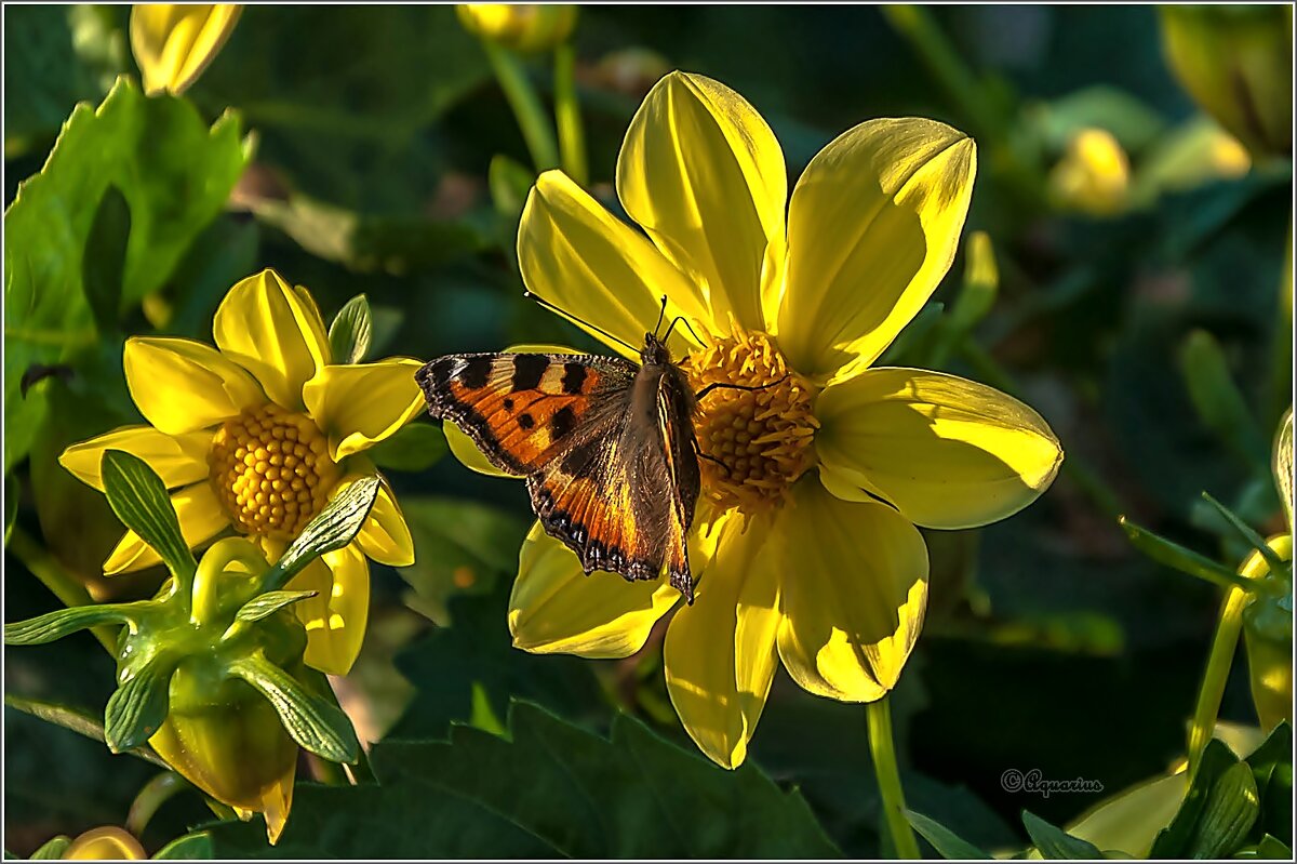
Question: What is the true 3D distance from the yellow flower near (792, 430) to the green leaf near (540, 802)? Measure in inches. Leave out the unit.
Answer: 2.0

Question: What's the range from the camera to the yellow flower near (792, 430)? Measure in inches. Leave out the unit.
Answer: 8.9

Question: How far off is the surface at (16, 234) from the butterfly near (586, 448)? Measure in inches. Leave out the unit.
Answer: 2.9

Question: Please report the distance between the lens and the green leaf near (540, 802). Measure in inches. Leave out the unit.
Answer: 9.3

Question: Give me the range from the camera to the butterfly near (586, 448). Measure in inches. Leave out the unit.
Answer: 9.1

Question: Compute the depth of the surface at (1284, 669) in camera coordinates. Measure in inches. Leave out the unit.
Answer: 8.7

